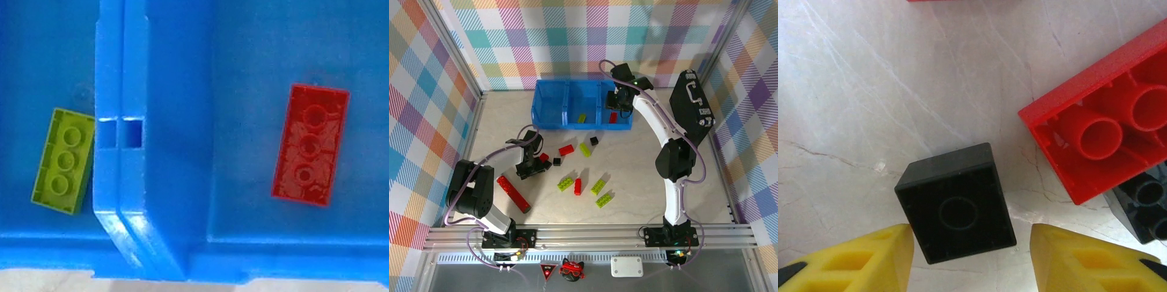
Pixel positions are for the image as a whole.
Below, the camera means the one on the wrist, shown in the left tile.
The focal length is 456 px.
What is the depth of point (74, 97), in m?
0.306
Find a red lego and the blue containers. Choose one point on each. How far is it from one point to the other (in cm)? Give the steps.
Red lego: pixel (310, 144), depth ≈ 25.4 cm
Blue containers: pixel (317, 267), depth ≈ 21.8 cm
Difference across the image ≈ 6.3 cm
Depth difference = 25.4 - 21.8 = 3.6 cm
Straight-line distance = √(difference across the image² + depth difference²) = √(6.3² + 3.6²) = 7.3 cm
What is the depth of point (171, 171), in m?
0.209
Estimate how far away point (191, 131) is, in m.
0.238
